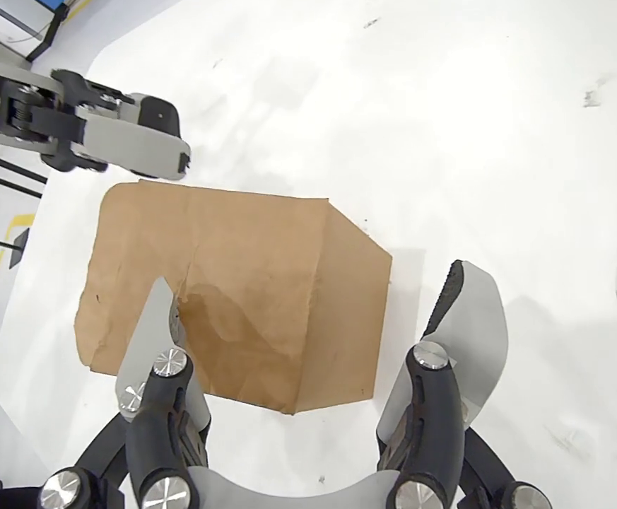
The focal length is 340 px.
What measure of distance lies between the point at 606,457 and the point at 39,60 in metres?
4.693

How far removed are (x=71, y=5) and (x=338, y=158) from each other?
4431 mm

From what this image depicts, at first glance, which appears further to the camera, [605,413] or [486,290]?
[605,413]

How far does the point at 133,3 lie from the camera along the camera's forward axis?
2394 mm

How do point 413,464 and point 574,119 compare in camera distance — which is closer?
point 413,464

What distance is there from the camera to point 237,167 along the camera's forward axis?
0.995 ft

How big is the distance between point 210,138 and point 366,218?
0.644ft

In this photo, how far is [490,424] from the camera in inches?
5.98

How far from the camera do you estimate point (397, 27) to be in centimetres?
24.0

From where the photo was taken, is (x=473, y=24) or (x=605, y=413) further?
(x=473, y=24)

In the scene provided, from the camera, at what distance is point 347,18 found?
0.885ft

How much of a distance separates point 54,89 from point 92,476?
0.611 ft

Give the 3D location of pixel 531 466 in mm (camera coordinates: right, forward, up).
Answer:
(98, 138, -94)

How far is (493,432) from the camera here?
0.493 feet

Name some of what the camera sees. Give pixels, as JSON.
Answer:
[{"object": "carton", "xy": [242, 283]}]

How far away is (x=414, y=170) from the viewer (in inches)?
8.18

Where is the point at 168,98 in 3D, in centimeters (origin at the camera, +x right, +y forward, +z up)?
(-16.2, 39.7, 17.8)

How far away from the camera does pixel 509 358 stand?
15.5cm
